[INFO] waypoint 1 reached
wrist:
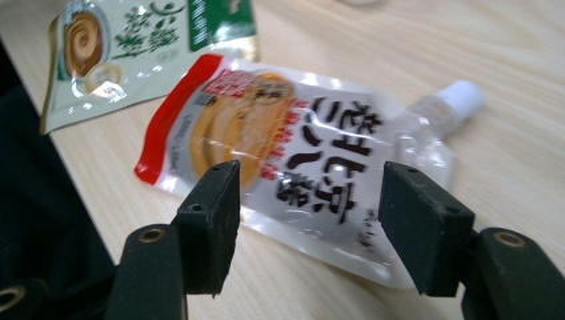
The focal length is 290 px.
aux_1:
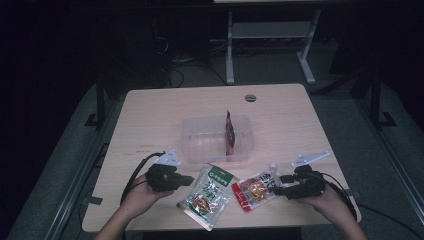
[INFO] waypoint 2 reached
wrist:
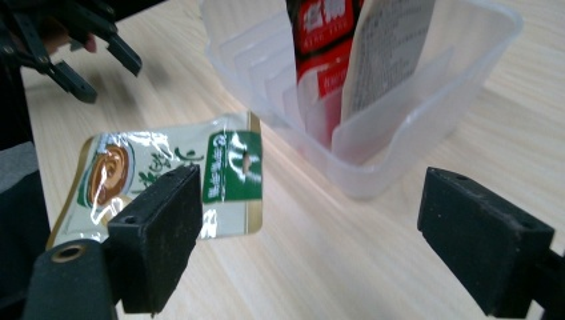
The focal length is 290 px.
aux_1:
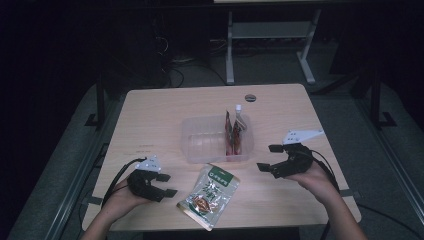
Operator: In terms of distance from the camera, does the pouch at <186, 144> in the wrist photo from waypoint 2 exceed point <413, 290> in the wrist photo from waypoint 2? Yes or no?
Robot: Yes.
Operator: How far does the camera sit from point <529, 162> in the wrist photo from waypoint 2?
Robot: 220 millimeters.
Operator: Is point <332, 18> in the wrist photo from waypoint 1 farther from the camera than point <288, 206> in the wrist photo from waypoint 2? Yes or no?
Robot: No.
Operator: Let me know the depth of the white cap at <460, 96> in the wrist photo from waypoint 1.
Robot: 131 millimeters.
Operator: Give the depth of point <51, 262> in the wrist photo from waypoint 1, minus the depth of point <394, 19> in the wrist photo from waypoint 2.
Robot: 87 millimeters.
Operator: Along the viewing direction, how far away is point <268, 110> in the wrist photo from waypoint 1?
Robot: 149 millimeters.
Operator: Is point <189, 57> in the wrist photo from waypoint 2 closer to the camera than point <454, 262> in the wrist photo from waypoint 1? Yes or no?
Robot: No.
